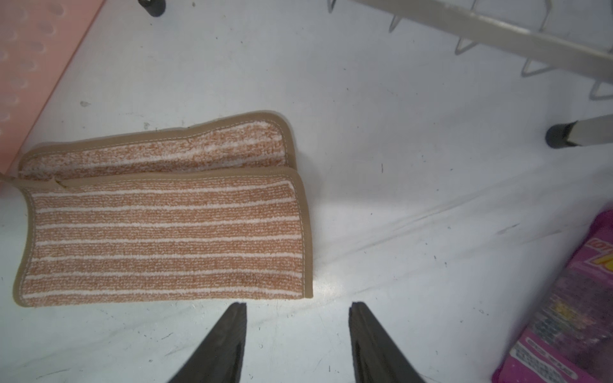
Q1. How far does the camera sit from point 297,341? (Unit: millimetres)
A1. 185 millimetres

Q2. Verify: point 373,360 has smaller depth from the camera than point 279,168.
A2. yes

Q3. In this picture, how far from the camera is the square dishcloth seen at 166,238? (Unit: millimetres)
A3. 182 millimetres

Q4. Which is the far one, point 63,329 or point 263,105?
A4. point 63,329

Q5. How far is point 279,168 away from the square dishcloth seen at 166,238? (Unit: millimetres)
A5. 113 millimetres

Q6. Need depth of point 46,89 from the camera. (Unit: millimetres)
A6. 179 millimetres

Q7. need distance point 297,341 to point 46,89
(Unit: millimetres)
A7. 289 millimetres

